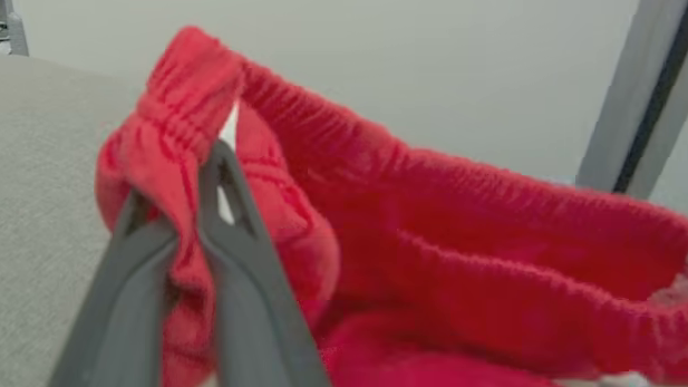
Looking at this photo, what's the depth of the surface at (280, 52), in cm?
~71.6 cm
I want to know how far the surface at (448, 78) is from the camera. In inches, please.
~25.2 in
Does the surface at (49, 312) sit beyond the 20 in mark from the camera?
nope
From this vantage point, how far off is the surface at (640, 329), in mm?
~174 mm
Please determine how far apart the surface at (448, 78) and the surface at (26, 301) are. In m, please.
~0.508 m
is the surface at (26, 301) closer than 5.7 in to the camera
nope
